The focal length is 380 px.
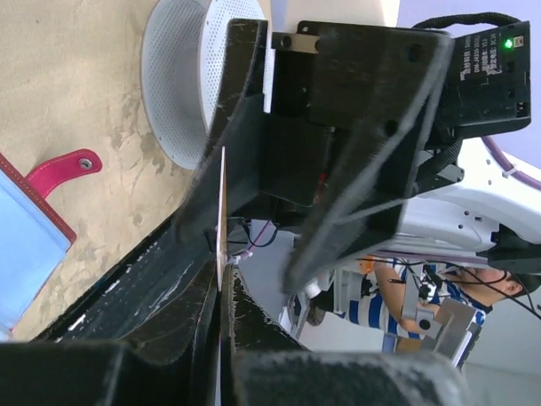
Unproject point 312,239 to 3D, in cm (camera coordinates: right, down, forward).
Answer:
(1.6, 1.5, 15.4)

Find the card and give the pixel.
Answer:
[222, 210]

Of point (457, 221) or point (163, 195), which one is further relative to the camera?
point (457, 221)

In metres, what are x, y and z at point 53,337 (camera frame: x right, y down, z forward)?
(-0.168, 0.104, 0.281)

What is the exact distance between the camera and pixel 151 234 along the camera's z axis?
1.289ft

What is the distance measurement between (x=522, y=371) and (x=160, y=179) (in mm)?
3356

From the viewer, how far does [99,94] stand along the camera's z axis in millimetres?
309

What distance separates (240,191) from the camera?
218mm

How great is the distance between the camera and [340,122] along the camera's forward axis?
0.199 metres

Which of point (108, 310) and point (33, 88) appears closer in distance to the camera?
point (33, 88)

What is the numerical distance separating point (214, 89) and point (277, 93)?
6.43 inches

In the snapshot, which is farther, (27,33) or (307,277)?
(27,33)

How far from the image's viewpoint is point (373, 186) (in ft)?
0.621

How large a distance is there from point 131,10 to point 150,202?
0.181 meters

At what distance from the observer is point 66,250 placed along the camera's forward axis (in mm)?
276

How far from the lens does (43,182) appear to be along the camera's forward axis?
10.30 inches

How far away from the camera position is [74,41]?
0.281 m

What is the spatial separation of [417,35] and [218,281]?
13.0 centimetres
